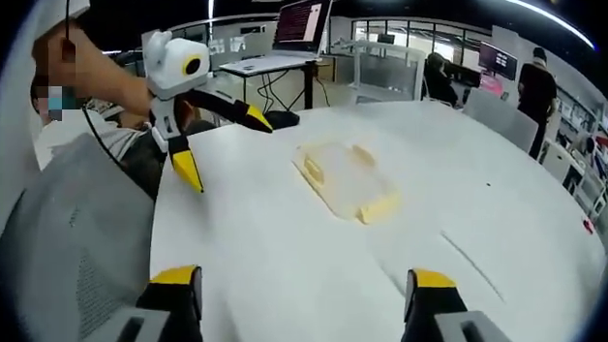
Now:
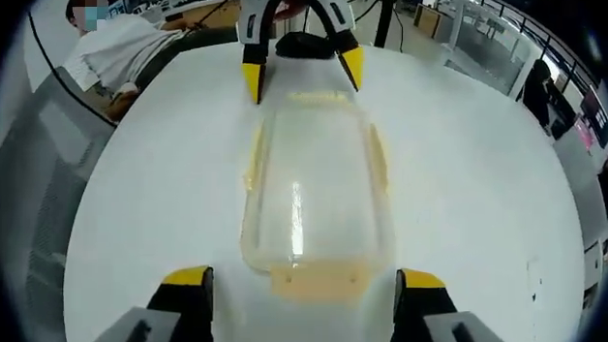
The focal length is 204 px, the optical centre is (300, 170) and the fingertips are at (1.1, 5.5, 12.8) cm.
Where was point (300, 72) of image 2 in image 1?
[291, 134]
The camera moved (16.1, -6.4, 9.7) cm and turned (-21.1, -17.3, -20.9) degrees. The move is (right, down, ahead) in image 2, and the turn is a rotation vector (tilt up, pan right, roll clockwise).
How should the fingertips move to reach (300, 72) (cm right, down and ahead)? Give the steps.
Same point in image 1: (291, 134)
Lens distortion: small
With the camera's turn undone = (291, 134) rotated by (21.1, 17.3, 20.9) degrees = (389, 56)
Shift in x = 389 - 300 = 89 px
Pixels from centre = 389 - 300 = 89 px
Depth = (focal length · move right - pixels from centre · move ahead) / shift = (204 · 16.1 - 89 · 9.7) / 89 = (3284.4 - 863.3) / 89 = 2421.1 / 89 = 27.2 cm
Right of the camera ≈ 0.0 cm
Down from the camera ≈ -14.3 cm
Offset = (right, down, depth) - fingertips = (0.0, -14.3, 27.2) - (1.1, 5.5, 12.8) = (-1.1, -19.8, 14.4) cm
Between the fingers? no
